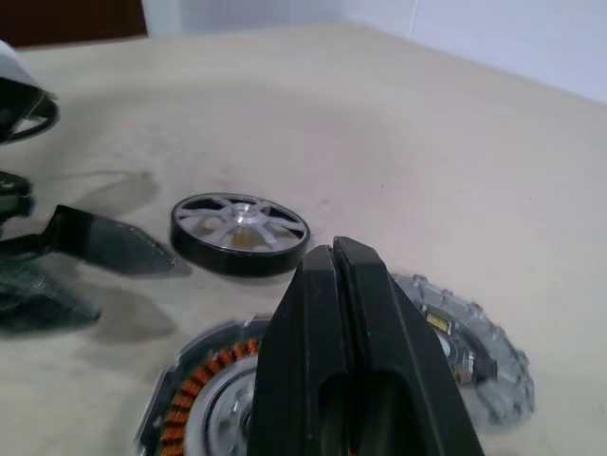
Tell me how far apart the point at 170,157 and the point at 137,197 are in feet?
0.204

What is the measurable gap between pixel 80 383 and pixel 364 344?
16.0cm

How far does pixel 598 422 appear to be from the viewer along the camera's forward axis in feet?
0.519

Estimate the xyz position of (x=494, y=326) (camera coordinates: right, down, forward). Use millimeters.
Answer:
(95, 48, 179)

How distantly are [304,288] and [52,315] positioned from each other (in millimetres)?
106

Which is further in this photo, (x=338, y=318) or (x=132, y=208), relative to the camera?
(x=132, y=208)

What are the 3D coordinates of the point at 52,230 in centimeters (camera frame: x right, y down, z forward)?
(-13.8, 0.2, 20.7)

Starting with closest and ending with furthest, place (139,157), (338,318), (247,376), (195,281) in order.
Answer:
(338,318)
(247,376)
(195,281)
(139,157)

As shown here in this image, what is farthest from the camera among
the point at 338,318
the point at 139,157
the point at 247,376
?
the point at 139,157

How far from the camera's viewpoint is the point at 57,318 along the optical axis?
0.425ft

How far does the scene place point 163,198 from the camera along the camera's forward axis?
0.921 ft

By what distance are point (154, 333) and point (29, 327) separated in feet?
0.229

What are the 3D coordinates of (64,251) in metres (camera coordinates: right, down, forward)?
(-0.132, 0.014, 0.210)

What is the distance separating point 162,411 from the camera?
140 mm

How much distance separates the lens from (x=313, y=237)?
0.831 feet

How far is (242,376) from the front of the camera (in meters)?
0.149

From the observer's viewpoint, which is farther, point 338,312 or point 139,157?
point 139,157

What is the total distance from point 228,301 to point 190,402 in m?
0.074

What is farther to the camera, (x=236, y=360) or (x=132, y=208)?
(x=132, y=208)

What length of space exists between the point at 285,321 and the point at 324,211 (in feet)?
0.694

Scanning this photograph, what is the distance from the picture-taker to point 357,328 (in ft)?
0.208

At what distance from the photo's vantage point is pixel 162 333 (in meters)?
0.192

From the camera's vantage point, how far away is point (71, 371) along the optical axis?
170 mm
